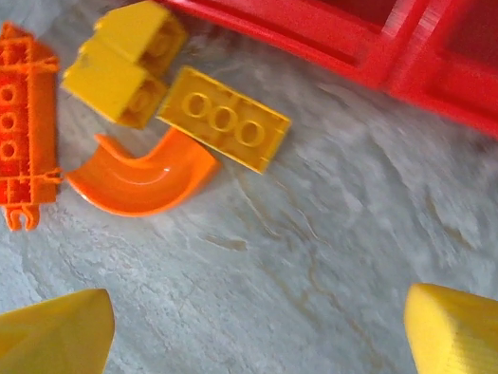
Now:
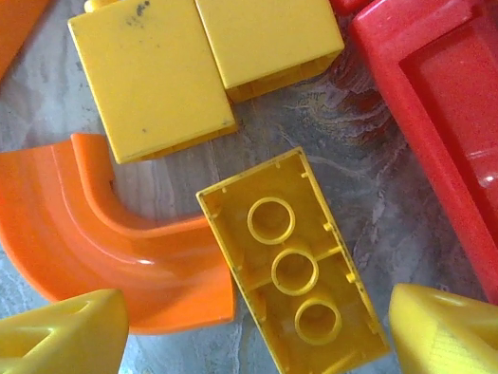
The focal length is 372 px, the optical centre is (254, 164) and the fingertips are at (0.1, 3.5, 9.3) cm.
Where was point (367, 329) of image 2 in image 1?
[274, 119]
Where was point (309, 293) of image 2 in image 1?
[238, 123]
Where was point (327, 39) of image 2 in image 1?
[160, 13]
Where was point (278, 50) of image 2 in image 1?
[145, 33]
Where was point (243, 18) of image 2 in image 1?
[123, 32]
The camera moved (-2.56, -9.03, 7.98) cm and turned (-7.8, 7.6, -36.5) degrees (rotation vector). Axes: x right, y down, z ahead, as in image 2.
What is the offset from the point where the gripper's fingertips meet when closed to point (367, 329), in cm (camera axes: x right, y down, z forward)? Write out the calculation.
Match in image 1: (274, 119)
Lens distortion: small
Corrected for the turn = (274, 119) rotated by (7.8, -7.6, 36.5) degrees = (267, 76)
Disparity in y = 76 - 329 = -253 px
Pixels from centre = 76 - 164 = -88 px
Depth = (focal length × move down - pixels from centre × move ahead) / disparity = (372 × (-9.03) - (-88) × 7.98) / (-253) = (-3359.16 - (-702.24)) / (-253) = -2656.92 / (-253) = 10.5 cm
Right of the camera = (x - centre x) × depth / focal length = (367 - 254) × 10.5 / 372 = 3.2 cm
Down from the camera = (y - centre y) × depth / focal length = (329 - 164) × 10.5 / 372 = 4.7 cm
Offset = (right, down, depth) - fingertips = (3.2, 4.7, 10.5) - (0.1, 3.5, 9.3) = (3.1, 1.2, 1.2) cm
Would closing now pinch that exact spot? maybe
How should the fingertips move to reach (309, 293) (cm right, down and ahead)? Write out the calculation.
Match in image 1: (238, 123)
Lens distortion: small
Corrected for the turn = (238, 123) rotated by (7.8, -7.6, 36.5) degrees = (235, 56)
Disparity in y = 56 - 293 = -237 px
Pixels from centre = 56 - 164 = -108 px
Depth = (focal length × move down - pixels from centre × move ahead) / disparity = (372 × (-9.03) - (-108) × 7.98) / (-237) = (-3359.16 - (-861.84)) / (-237) = -2497.32 / (-237) = 10.5 cm
Right of the camera = (x - centre x) × depth / focal length = (309 - 254) × 10.5 / 372 = 1.6 cm
Down from the camera = (y - centre y) × depth / focal length = (293 - 164) × 10.5 / 372 = 3.6 cm
Offset = (right, down, depth) - fingertips = (1.6, 3.6, 10.5) - (0.1, 3.5, 9.3) = (1.5, 0.1, 1.2) cm
Would closing now pinch that exact spot? maybe
